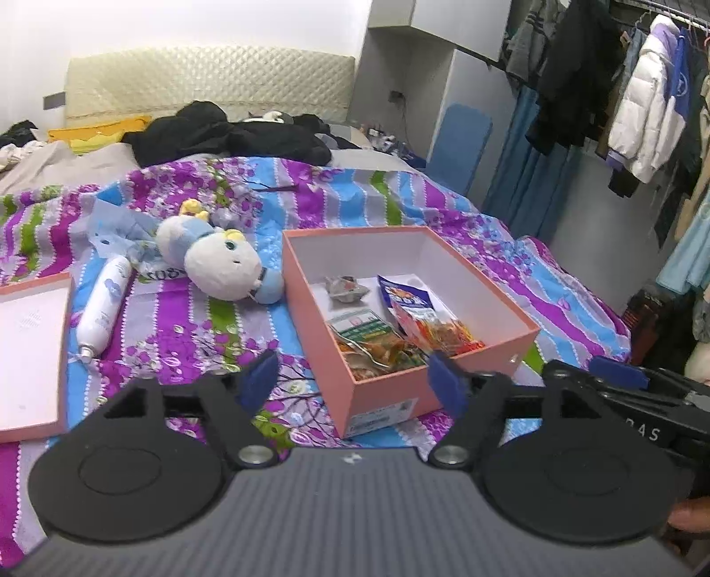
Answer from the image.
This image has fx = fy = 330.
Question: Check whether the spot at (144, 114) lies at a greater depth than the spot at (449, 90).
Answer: No.

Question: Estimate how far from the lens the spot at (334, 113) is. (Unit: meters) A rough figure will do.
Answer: The z-distance from the camera to the spot at (334, 113) is 2.00 m.

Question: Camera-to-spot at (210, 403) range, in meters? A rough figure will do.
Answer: The spot at (210, 403) sits 0.08 m from the camera.

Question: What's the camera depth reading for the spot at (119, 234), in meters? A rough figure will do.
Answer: In this image, the depth of the spot at (119, 234) is roughly 0.54 m.

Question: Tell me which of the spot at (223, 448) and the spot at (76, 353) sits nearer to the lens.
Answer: Comparing the spot at (223, 448) and the spot at (76, 353), the smaller distance from the camera belongs to the spot at (223, 448).

